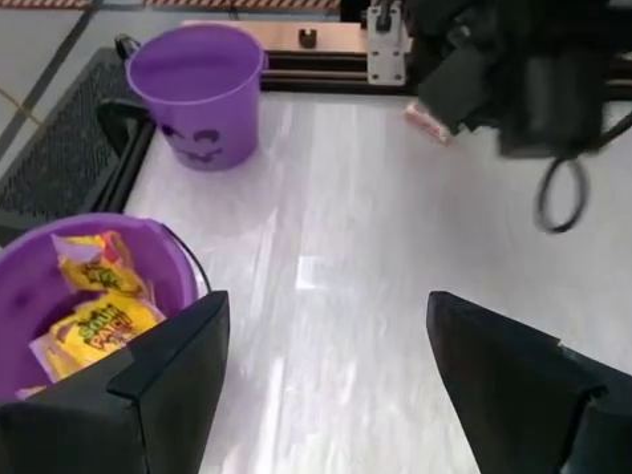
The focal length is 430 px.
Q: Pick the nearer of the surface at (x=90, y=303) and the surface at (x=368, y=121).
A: the surface at (x=90, y=303)
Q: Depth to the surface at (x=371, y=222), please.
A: 48.2 centimetres
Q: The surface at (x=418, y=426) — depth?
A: 36.4 centimetres
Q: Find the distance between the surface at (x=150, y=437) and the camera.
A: 6.2 centimetres
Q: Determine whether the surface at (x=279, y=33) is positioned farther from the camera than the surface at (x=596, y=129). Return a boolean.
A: true
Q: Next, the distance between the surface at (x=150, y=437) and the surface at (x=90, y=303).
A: 33.4 centimetres
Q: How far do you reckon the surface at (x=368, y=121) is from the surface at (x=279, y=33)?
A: 24.2 centimetres
